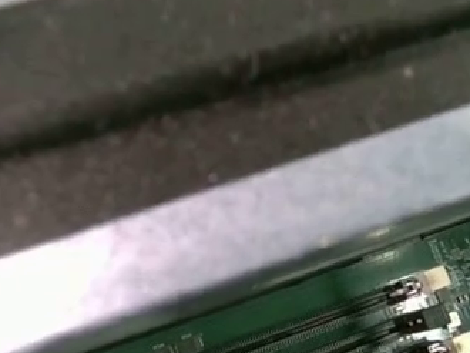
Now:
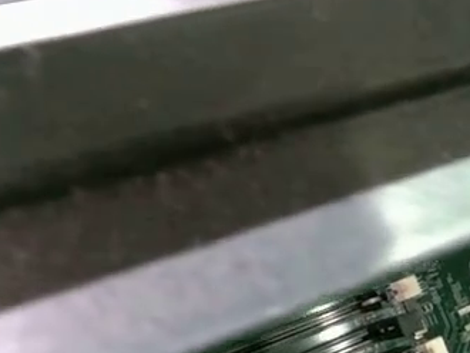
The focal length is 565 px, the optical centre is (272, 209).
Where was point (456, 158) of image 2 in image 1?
[226, 184]
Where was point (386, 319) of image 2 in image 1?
[414, 312]
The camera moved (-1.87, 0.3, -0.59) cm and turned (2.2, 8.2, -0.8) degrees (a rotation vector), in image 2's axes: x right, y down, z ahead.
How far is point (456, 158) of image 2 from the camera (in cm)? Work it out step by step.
Match in image 1: (226, 184)
Lens distortion: small
Without the rotation = (226, 184) rotated by (-2.2, -8.2, 0.8) degrees = (143, 204)
Disparity in x = 143 - 456 = -313 px
Pixels from centre = 143 - 272 = -129 px
Depth = (focal length * move right - pixels from centre * move ahead) / disparity = (565 * (-1.87) - (-129) * (-0.59)) / (-313) = (-1056.55 - 76.11) / (-313) = -1132.66 / (-313) = 3.6 cm
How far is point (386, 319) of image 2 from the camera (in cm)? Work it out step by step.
Match in image 1: (414, 312)
Lens distortion: small
Without the rotation = (414, 312) rotated by (-2.2, -8.2, 0.8) degrees = (330, 333)
Disparity in x = 330 - 386 = -56 px
Pixels from centre = 330 - 272 = 58 px
Depth = (focal length * move right - pixels from centre * move ahead) / disparity = (565 * (-1.87) - 58 * (-0.59)) / (-56) = (-1056.55 - (-34.22)) / (-56) = -1022.33 / (-56) = 18.3 cm
